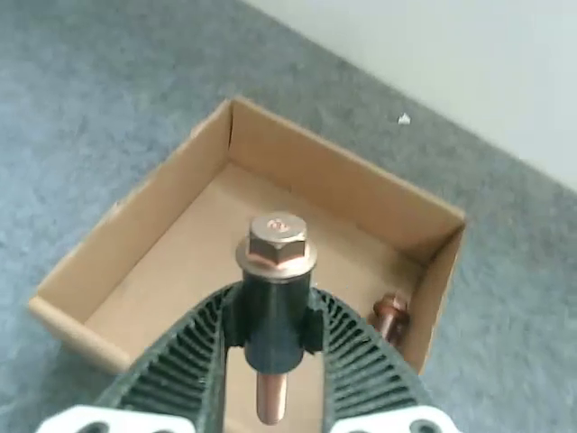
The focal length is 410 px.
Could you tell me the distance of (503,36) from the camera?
293mm

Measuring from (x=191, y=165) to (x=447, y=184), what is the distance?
191 millimetres

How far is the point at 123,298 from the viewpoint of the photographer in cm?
21.6

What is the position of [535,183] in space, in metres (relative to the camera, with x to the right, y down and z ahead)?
(0.189, -0.026, 0.326)

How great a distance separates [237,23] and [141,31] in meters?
0.086

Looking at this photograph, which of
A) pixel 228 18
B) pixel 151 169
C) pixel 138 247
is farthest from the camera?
pixel 228 18

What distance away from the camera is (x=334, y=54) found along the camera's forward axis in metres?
0.379

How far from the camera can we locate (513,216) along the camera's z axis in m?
0.302

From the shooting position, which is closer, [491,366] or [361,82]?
[491,366]

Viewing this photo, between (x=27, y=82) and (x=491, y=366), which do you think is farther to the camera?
(x=27, y=82)

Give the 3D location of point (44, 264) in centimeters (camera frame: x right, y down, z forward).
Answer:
(-13.8, 2.6, 22.1)

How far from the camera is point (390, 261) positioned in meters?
0.259

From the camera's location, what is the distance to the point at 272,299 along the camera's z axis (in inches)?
4.12

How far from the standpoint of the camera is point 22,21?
0.332 metres

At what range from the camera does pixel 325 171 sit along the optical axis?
0.808 feet

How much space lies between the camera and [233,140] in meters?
0.265

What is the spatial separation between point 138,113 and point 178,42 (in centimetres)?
9.2

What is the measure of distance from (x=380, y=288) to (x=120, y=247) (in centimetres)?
14.8

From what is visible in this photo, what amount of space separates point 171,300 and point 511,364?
196mm

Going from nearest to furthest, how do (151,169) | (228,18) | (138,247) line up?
(138,247) → (151,169) → (228,18)

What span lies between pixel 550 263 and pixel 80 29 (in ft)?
1.332

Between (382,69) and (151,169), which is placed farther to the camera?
(382,69)

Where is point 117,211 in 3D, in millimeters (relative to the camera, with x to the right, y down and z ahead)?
(-84, -2, 188)
